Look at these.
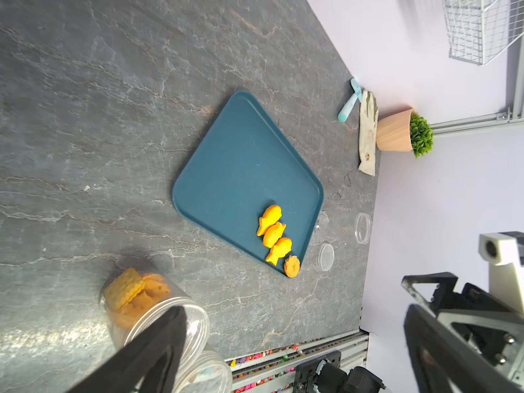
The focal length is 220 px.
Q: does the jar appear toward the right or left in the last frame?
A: Left.
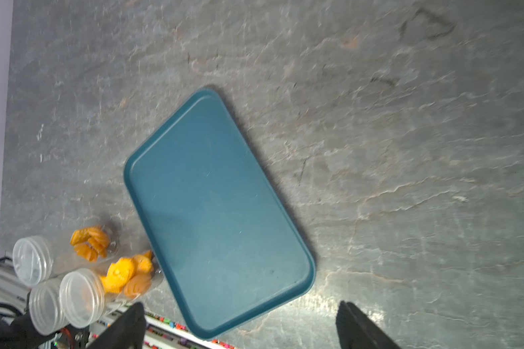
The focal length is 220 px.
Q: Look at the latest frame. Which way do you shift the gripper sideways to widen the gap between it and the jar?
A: Right.
